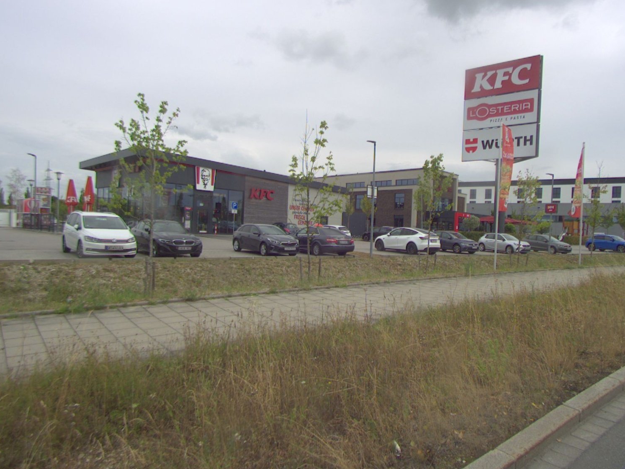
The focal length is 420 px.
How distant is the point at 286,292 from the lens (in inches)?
327

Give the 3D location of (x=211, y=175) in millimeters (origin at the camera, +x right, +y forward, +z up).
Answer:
(-8942, 37188, 5063)

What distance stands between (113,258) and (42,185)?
31.5 meters

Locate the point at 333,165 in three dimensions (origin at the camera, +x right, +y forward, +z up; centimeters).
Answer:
(72, 1352, 216)

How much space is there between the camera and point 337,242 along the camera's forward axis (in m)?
20.2

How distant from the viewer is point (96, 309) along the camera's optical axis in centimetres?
639

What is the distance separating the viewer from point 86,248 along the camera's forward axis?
14458 mm

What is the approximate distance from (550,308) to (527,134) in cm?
4267

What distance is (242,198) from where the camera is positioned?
1563 inches

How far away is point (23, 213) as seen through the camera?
3722 centimetres

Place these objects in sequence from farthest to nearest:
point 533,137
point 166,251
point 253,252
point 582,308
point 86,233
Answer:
point 533,137 > point 253,252 > point 166,251 > point 86,233 > point 582,308

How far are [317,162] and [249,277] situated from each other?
5.01 meters

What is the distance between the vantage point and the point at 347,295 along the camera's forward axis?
8.22 meters

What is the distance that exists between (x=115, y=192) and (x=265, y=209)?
101ft

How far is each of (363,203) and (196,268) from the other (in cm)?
3189

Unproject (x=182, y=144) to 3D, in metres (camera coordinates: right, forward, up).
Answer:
(-3.41, 11.11, 2.29)

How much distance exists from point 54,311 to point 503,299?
24.9ft

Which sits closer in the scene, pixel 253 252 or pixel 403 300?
pixel 403 300

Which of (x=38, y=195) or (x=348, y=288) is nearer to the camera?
(x=348, y=288)

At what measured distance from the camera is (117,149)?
10.6 metres

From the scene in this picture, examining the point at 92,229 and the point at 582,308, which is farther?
the point at 92,229

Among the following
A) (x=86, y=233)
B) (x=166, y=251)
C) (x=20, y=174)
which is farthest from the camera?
(x=20, y=174)

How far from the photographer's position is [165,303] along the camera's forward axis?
692 centimetres
